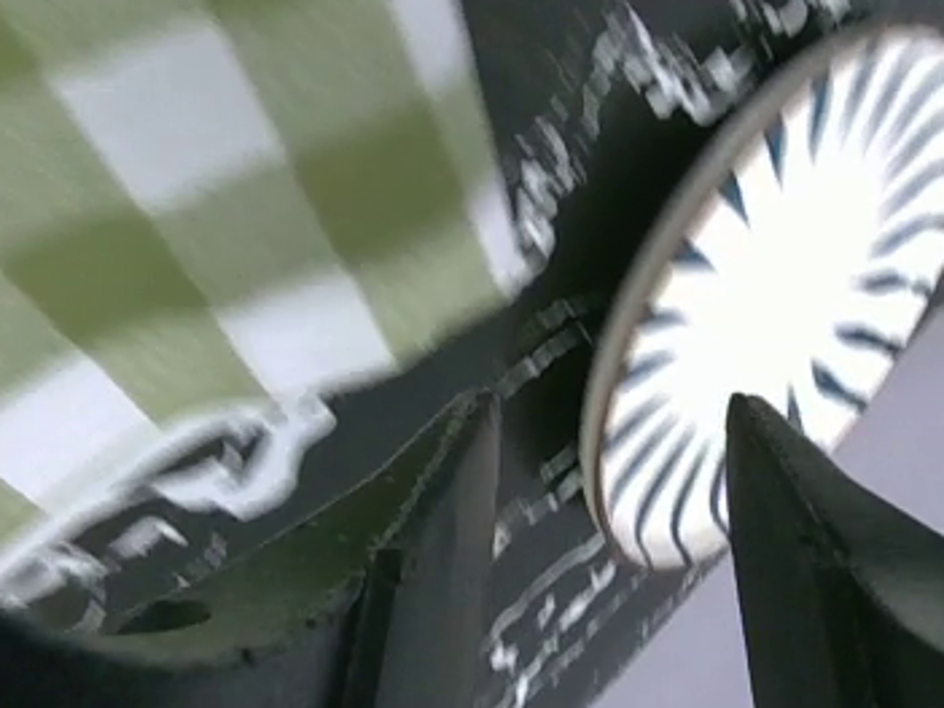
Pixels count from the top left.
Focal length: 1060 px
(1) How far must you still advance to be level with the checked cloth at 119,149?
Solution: 4 cm
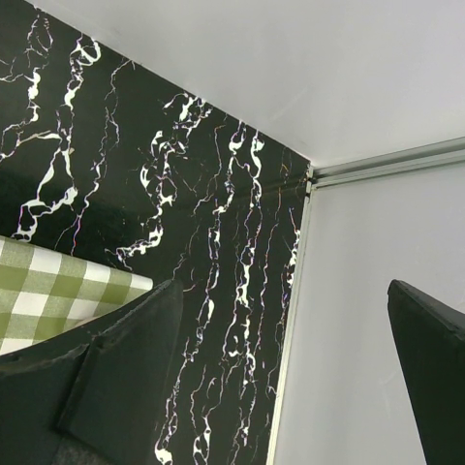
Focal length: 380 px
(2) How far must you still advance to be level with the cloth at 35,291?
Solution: 12 cm
